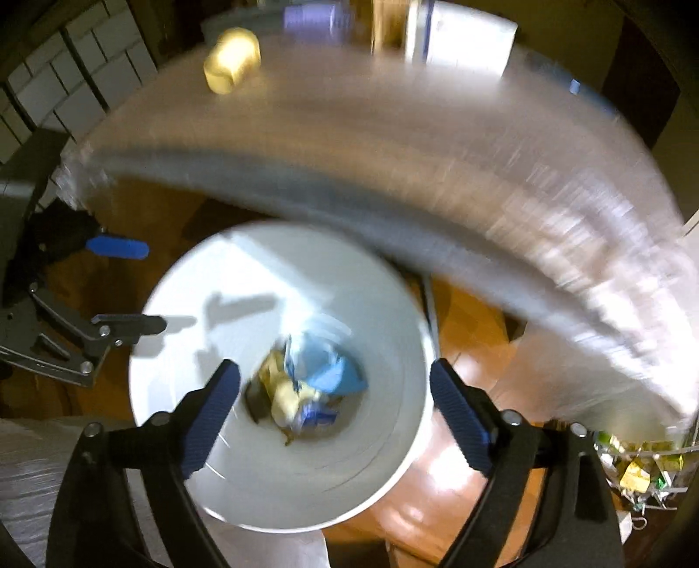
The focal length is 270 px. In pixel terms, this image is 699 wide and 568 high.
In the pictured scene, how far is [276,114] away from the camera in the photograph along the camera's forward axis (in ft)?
0.392

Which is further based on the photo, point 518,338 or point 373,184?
point 518,338

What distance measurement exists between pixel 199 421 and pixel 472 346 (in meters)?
0.946

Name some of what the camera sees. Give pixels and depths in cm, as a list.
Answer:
- blurred grey tabletop (393, 144): 10.2 cm

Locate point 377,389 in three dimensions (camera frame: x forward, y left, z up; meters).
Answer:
(0.321, -0.051, -0.119)

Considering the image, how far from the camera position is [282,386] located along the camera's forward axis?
1.251 feet

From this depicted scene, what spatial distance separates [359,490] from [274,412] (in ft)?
0.761

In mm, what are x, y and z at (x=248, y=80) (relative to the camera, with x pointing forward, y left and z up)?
(149, 67, 163)

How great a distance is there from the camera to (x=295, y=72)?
14.5 centimetres

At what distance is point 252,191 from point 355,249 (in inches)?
4.65

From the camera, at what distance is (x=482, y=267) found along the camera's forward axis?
8.7 cm

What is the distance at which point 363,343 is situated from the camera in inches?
13.28

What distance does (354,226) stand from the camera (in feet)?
0.344

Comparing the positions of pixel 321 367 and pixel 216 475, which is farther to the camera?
pixel 321 367

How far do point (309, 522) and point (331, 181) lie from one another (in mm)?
228

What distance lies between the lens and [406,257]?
0.103m

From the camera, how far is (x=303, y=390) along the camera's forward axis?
369mm

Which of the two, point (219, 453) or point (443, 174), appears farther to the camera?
point (219, 453)
